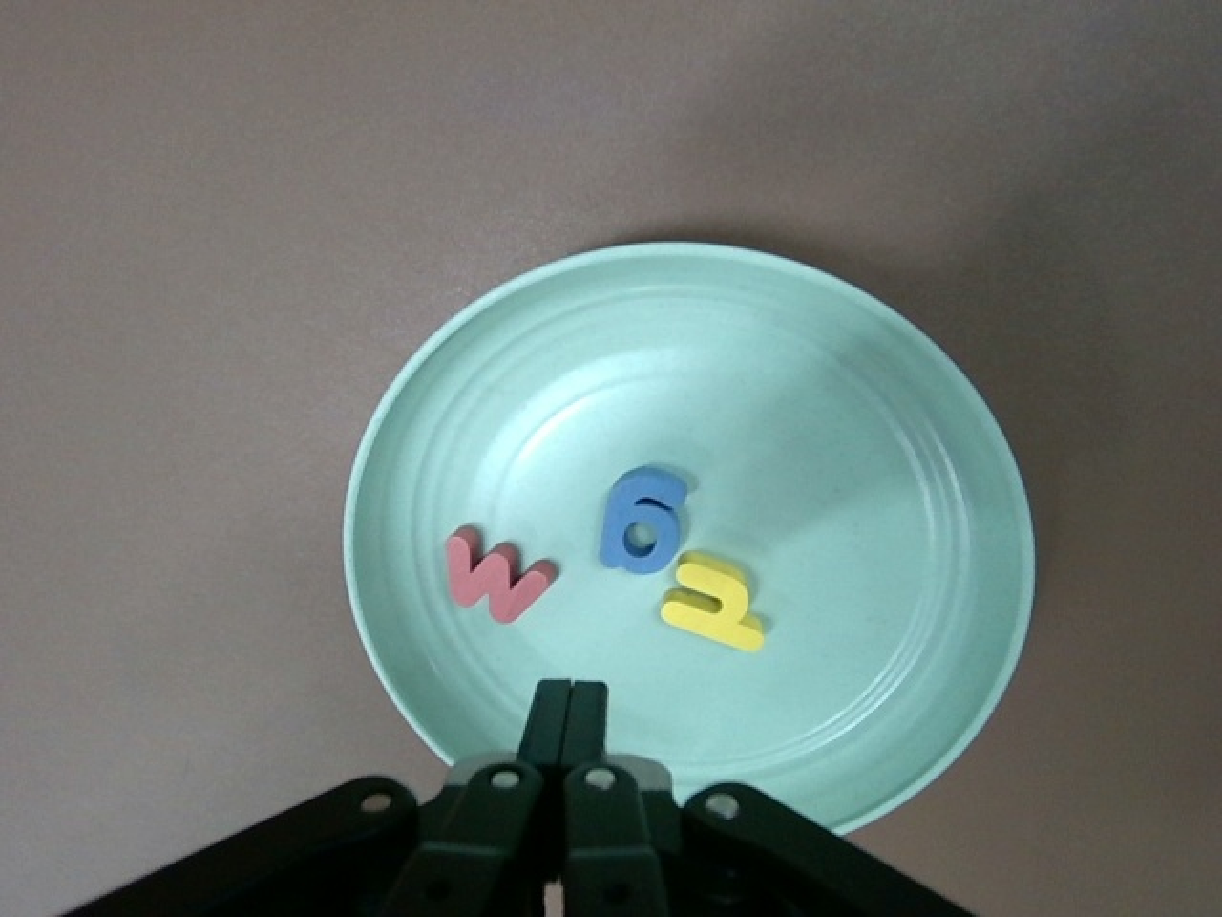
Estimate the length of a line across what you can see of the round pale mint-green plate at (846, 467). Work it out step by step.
Real size ≈ 19.1 cm
Opposite edges: (356, 461), (1032, 583)
Size in pixels = √((1032 − 356)² + (583 − 461)²) = 687 px
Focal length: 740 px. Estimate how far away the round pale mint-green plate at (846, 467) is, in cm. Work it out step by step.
Distance = focal length × real size ÷ size in pixels = 740 × 19.1 ÷ 687 = 20.6 cm
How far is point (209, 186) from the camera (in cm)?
22.3
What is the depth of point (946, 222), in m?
0.198
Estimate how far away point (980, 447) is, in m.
0.193
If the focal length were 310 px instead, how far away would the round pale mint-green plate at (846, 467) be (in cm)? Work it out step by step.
Distance = focal length × real size ÷ size in pixels = 310 × 19.1 ÷ 687 = 8.6 cm
